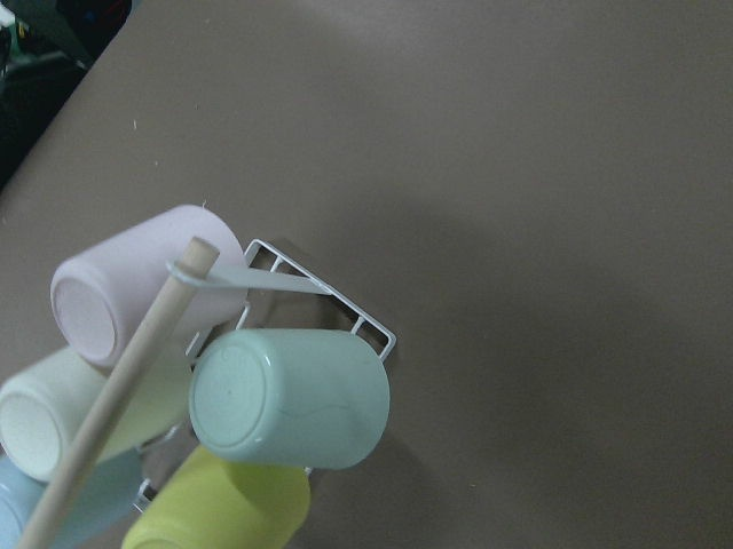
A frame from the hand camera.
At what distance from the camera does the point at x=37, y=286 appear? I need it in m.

0.488

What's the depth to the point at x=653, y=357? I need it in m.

0.327

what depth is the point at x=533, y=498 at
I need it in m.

0.343

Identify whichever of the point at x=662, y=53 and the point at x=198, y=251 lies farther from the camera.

point at x=662, y=53

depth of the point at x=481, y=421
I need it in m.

0.356

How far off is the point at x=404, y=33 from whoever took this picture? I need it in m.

0.393

